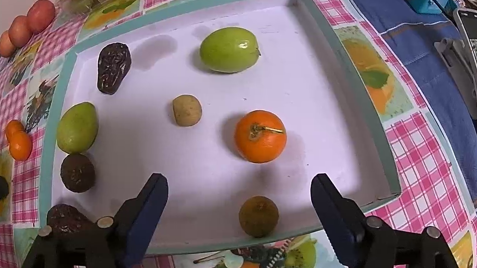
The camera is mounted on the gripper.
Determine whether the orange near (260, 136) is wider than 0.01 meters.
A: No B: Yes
B: Yes
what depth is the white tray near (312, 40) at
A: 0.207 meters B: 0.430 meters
A: 0.207 meters
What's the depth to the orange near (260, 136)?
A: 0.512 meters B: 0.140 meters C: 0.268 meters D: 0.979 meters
B: 0.140 meters
